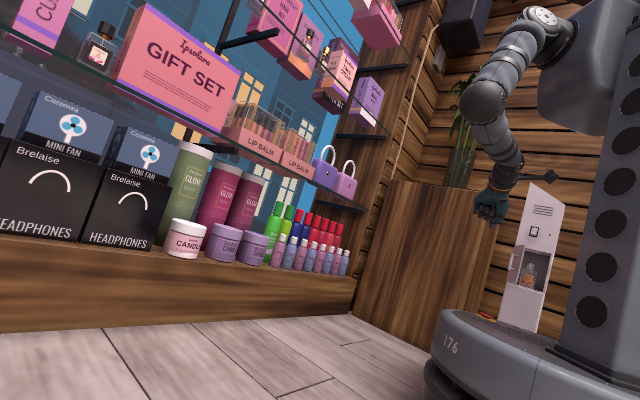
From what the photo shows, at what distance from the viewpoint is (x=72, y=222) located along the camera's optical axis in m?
0.56

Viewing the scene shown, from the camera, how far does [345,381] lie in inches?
27.03

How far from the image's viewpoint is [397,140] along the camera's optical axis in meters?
1.42

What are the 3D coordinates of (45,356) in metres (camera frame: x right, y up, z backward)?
(-0.418, -0.238, -0.465)

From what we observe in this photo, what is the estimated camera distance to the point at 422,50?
1.45 m

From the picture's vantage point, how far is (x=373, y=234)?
139.7cm

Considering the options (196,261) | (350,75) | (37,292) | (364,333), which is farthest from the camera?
(350,75)

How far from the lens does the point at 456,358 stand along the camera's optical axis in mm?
543

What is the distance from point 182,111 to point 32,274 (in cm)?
42.7

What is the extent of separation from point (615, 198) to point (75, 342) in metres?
0.95

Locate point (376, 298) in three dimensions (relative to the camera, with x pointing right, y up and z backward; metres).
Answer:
(0.234, -0.409, -1.267)

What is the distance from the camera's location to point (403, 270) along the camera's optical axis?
4.039 feet

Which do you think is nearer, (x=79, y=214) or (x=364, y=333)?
(x=79, y=214)

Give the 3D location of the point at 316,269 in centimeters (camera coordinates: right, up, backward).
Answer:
(-1.3, -26.1, -114.7)

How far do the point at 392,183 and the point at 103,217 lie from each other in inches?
42.32

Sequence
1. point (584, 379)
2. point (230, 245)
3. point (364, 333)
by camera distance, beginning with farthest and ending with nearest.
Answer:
1. point (364, 333)
2. point (230, 245)
3. point (584, 379)

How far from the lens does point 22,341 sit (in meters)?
0.48

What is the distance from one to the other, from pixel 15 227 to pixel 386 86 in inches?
56.15

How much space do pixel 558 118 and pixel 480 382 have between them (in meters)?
0.62

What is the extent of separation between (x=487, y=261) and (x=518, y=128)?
63.3cm

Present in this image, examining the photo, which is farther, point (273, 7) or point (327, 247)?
point (327, 247)

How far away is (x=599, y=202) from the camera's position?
0.54 metres
